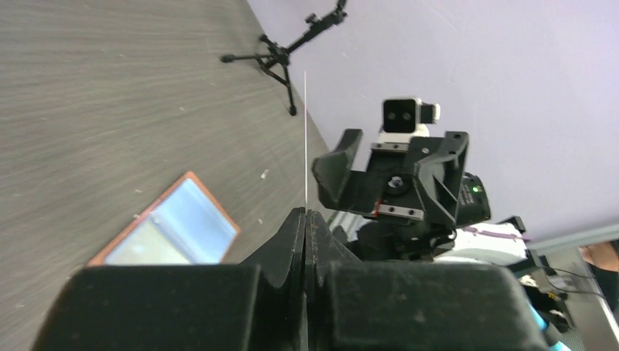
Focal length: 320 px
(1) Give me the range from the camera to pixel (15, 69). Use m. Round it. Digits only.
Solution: 0.28
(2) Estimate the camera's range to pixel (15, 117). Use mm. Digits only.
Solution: 270
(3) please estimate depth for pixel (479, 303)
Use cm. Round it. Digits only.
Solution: 3
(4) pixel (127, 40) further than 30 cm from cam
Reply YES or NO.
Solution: YES
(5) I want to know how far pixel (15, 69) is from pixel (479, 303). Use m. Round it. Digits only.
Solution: 0.40
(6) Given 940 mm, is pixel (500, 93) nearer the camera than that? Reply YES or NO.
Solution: YES
